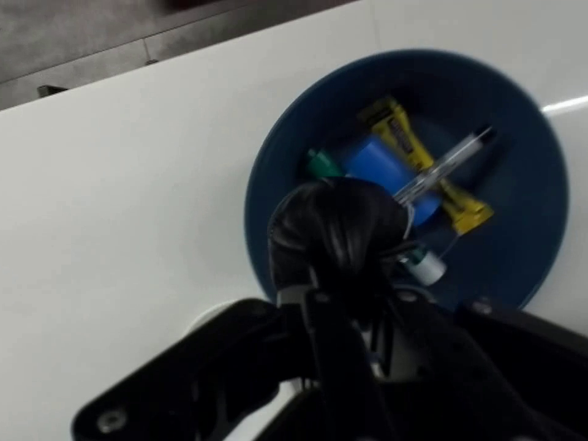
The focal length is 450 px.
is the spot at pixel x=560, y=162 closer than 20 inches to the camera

Yes

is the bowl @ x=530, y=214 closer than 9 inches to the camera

No

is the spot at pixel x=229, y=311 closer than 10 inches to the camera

Yes

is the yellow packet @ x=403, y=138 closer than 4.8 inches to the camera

No

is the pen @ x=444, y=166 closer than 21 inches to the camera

Yes

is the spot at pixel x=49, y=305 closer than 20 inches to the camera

Yes

